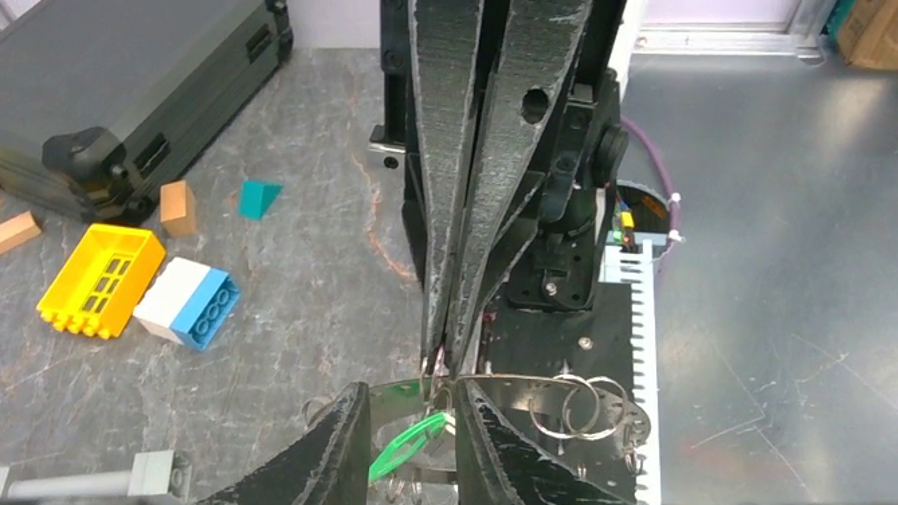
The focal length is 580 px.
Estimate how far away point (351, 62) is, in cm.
69.0
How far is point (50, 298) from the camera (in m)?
0.501
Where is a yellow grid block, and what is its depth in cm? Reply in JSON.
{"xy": [94, 293], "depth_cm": 53.4}
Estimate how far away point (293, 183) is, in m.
0.587
